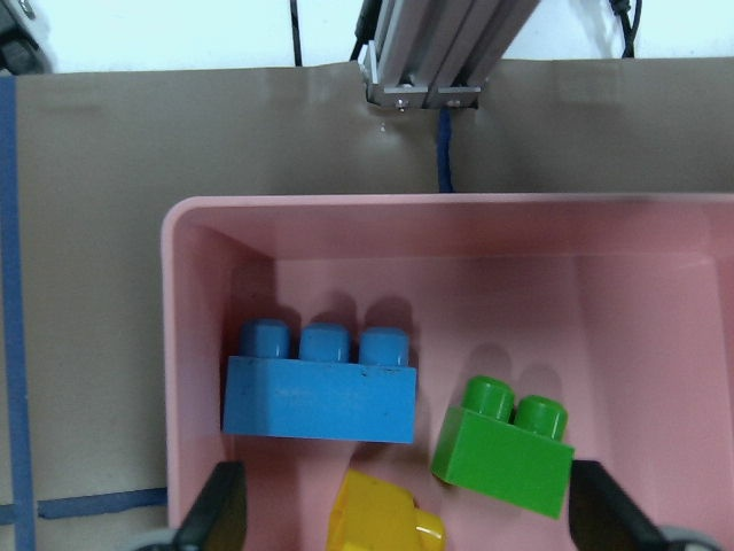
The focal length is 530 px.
Q1. Depth to the surface at (192,354), please.
1: 36.6 cm
2: 21.7 cm
3: 61.6 cm
4: 12.9 cm
A1. 2

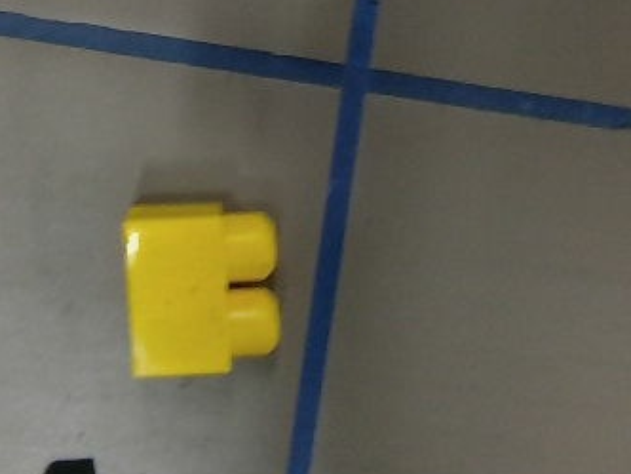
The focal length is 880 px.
Q2. Depth to the surface at (189,328), please.
1: 19.2 cm
2: 6.2 cm
3: 10.9 cm
4: 33.7 cm
A2. 4

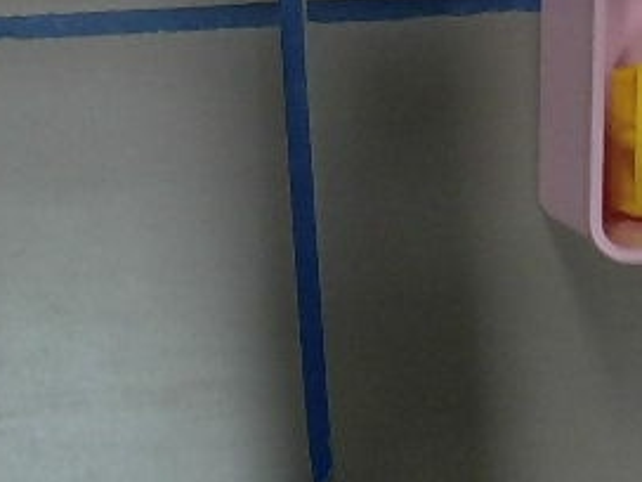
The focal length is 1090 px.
Q3. Depth to the surface at (374,43), please.
1: 47.1 cm
2: 26.0 cm
A3. 1

